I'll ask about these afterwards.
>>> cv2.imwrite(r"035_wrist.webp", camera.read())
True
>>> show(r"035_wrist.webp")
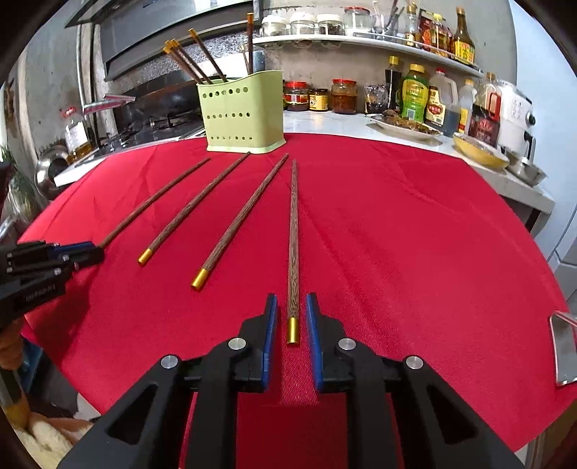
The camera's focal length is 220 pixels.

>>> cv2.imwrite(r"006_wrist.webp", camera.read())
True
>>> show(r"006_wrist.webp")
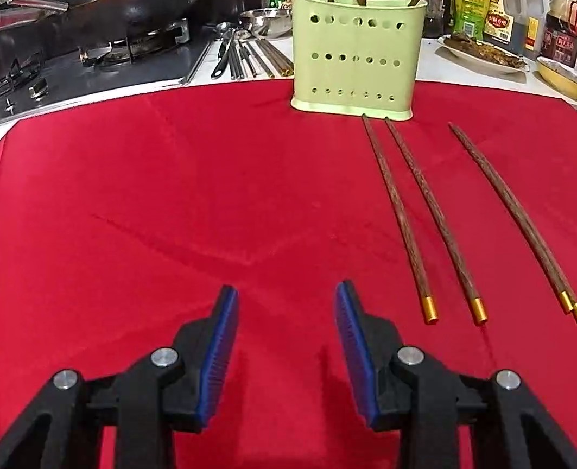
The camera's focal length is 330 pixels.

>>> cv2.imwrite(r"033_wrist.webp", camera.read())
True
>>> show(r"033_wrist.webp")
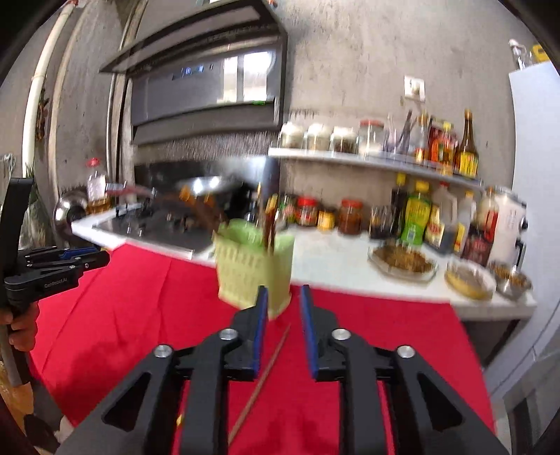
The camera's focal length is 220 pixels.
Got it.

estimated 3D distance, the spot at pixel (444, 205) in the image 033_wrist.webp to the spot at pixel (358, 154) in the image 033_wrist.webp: 38.1 centimeters
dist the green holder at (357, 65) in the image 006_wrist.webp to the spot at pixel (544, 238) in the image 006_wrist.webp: 24.8 centimeters
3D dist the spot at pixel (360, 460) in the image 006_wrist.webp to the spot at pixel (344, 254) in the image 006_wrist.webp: 12.9 centimeters
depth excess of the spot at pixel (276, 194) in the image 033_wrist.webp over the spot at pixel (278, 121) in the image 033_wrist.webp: 14.6 centimeters
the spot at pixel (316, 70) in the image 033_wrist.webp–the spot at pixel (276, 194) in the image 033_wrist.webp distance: 55.3 centimeters
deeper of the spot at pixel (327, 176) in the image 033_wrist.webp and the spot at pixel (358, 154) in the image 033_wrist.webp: The spot at pixel (327, 176) in the image 033_wrist.webp
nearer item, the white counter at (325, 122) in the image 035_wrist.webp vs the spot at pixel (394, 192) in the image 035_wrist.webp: The spot at pixel (394, 192) in the image 035_wrist.webp
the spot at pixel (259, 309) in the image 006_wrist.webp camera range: 19.0 centimeters
